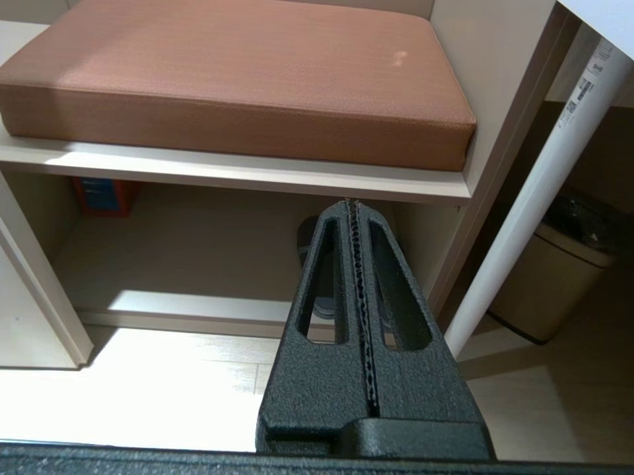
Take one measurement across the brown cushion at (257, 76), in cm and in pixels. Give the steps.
Real size ≈ 65.1 cm
Edges: (12, 57), (462, 93)
Size in the image = sqrt((462 - 12)^2 + (93 - 57)^2) = 451 px
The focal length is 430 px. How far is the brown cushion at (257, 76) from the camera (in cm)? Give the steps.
Distance = focal length * real size / size in the image = 430 * 65.1 / 451 = 62.1 cm
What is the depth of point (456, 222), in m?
0.650
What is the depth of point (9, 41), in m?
0.806
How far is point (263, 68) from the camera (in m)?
0.634
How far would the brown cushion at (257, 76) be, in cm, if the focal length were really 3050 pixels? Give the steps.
Distance = focal length * real size / size in the image = 3050 * 65.1 / 451 = 440.3 cm
